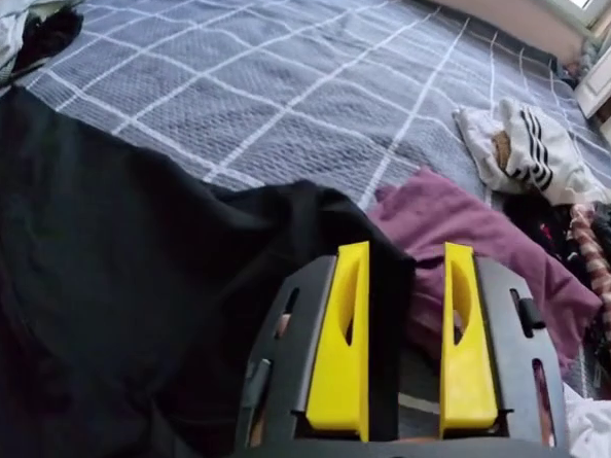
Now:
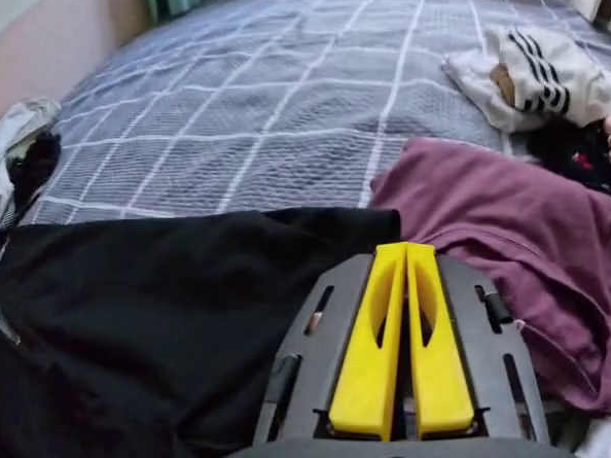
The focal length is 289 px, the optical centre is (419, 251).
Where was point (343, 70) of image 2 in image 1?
[370, 82]
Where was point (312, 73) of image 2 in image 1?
[343, 72]
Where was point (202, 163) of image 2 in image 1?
[221, 109]
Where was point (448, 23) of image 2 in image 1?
[469, 76]
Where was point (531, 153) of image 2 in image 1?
[505, 212]
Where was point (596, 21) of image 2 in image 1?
[591, 119]
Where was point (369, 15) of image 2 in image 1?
[405, 41]
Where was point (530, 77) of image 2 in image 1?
[527, 153]
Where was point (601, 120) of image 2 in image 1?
[569, 205]
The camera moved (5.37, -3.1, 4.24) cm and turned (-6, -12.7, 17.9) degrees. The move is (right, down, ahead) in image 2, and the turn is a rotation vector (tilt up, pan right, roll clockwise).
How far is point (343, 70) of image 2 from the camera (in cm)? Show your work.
In image 1: (370, 82)
Lens distortion: too large to triangulate
Depth by eye ≈ 51.4 cm
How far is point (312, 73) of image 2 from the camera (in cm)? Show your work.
In image 1: (343, 72)
Lens distortion: too large to triangulate
Depth by eye ≈ 50.9 cm
